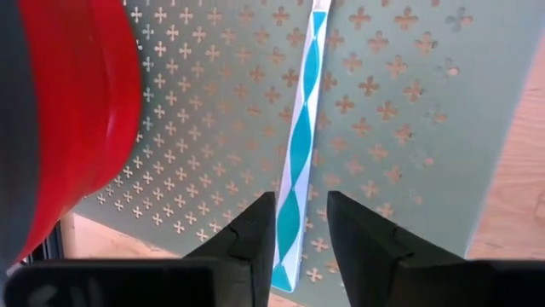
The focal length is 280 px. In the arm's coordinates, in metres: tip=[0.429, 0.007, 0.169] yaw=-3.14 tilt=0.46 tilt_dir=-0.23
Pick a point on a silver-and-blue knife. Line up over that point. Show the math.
Silver-and-blue knife: pixel (302, 128)
Going straight down, the gripper lands at: (309, 192)
Gap right in the image ≈ -0.005 m
Gap up in the image ≈ 0.027 m
Image right, in the arm's axes = (cos(yaw), sin(yaw)) = (cos(-3.14), sin(-3.14)) = (-1.000, -0.002)
Image up, in the arm's axes = (-sin(yaw), cos(yaw)) = (0.002, -1.000)
Move = gap right × image right + gap up × image up = -0.005 × (-1.000, -0.002) + 0.027 × (0.002, -1.000) = (0.005, -0.027) m
Target = tip + move = (0.429, 0.007) + (0.005, -0.027) = (0.434, -0.020) m
Distance to move = √(0.005² + (-0.027)²) = 0.027 m
Already lined up (within 0.02 m)? 0.027 ≥ 0.02, so no
